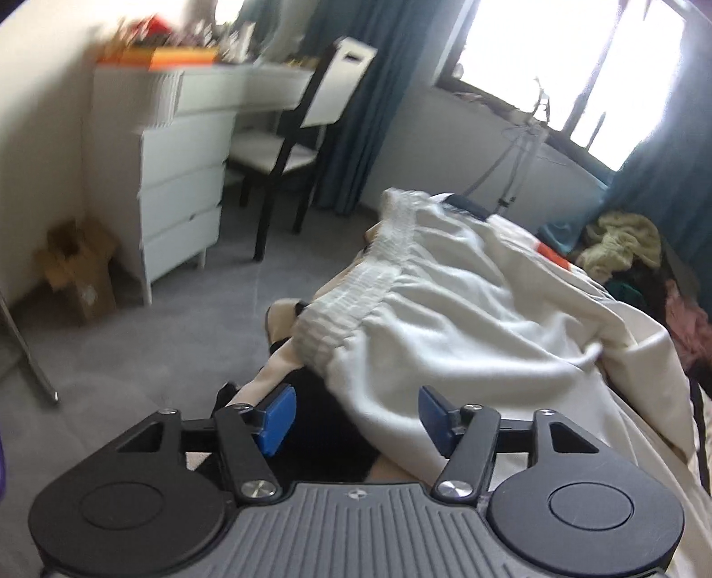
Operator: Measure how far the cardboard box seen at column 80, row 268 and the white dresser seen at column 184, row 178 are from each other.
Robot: Around 474 mm, point to point.
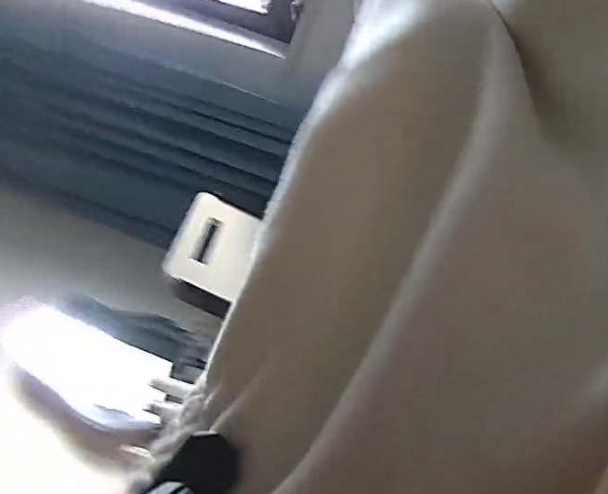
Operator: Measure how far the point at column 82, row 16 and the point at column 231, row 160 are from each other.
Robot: Around 665 mm, point to point.
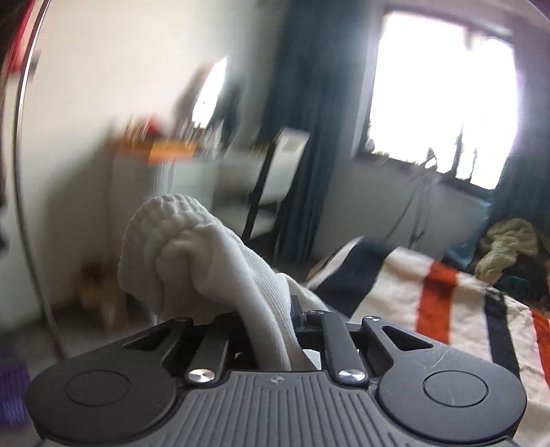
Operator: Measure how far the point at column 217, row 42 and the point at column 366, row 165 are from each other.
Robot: Around 1337 mm, point to point.
